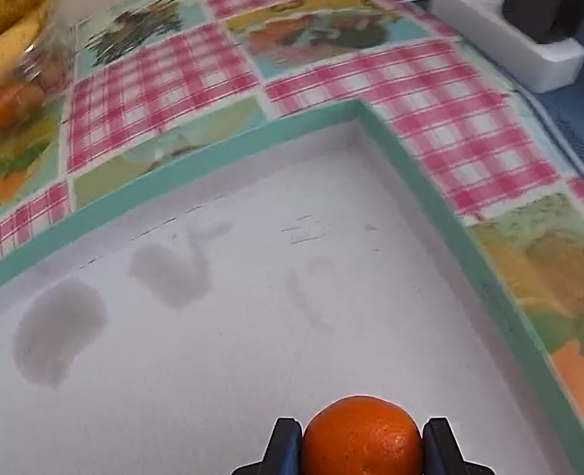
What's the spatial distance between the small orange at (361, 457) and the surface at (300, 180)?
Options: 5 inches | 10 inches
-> 5 inches
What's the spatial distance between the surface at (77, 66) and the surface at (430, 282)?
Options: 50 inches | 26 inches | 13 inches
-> 13 inches
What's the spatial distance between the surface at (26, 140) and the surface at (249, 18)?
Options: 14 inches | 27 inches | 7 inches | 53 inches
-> 7 inches
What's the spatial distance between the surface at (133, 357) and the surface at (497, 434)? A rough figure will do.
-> 6 inches
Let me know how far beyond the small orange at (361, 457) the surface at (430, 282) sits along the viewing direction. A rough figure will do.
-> 3 inches
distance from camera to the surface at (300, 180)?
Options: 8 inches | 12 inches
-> 8 inches
